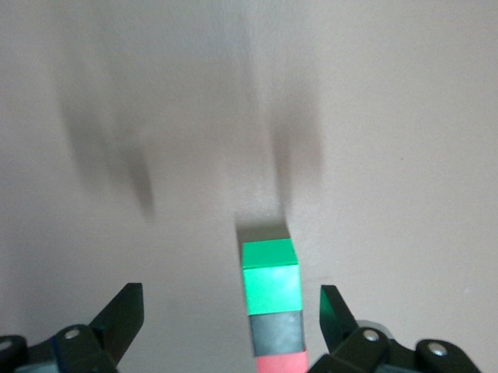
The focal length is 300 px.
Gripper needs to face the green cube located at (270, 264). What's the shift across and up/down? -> right by 22 millimetres / up by 16 millimetres
